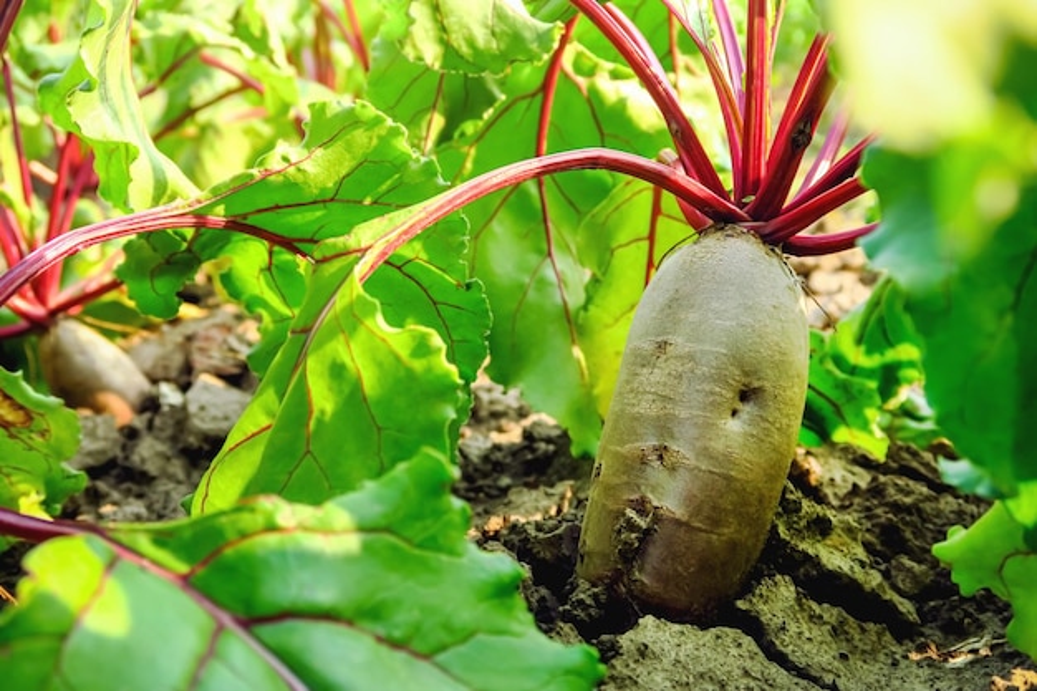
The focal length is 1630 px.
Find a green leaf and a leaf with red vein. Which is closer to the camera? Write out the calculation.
Green leaf: at (550, 226), depth: about 73.2 cm
Leaf with red vein: at (358, 375), depth: about 52.7 cm
Compare the depths: 52.7 < 73.2
Answer: leaf with red vein
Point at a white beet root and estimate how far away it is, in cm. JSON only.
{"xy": [699, 428], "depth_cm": 57.0}
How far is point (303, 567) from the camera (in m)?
0.45
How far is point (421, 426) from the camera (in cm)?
51.4
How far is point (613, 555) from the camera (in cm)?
57.6
